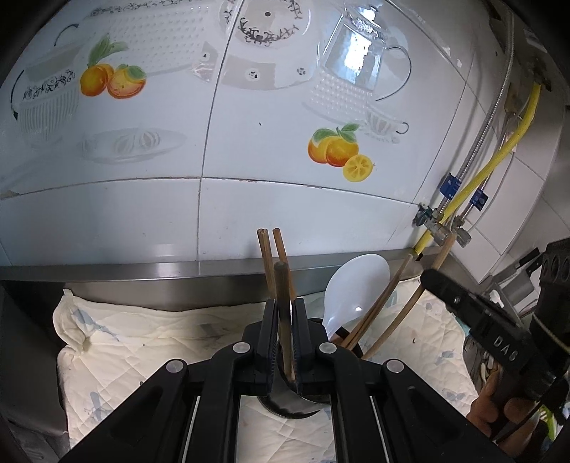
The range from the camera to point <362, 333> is 22.8 centimeters.
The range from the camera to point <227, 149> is 17.9 centimeters.
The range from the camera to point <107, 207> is 16.3 centimeters.
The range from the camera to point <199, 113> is 14.7 centimeters.
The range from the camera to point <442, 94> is 19.1 centimeters.
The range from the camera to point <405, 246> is 43.0 centimeters.
